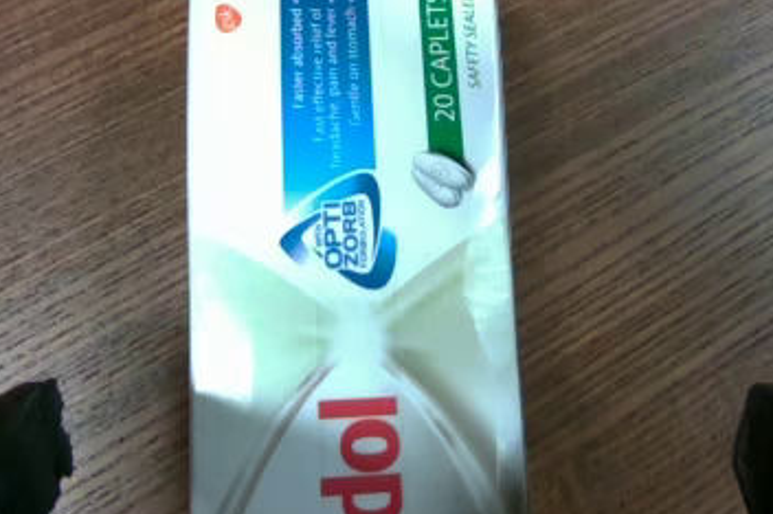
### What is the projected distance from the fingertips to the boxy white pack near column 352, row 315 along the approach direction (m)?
0.016 m

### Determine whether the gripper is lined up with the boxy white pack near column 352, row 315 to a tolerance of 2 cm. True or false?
True

